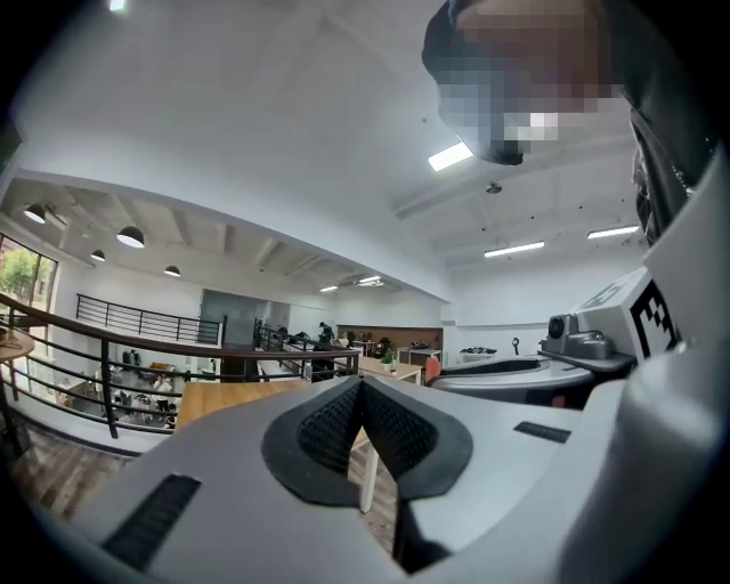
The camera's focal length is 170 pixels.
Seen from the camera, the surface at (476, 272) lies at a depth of 4128 millimeters.
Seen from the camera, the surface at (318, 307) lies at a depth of 7090 millimeters.
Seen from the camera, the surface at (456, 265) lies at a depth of 4443 millimeters.
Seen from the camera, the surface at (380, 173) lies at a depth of 2280 millimeters.
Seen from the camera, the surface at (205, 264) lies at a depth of 4644 millimeters.
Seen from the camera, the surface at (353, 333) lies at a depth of 6622 millimeters.
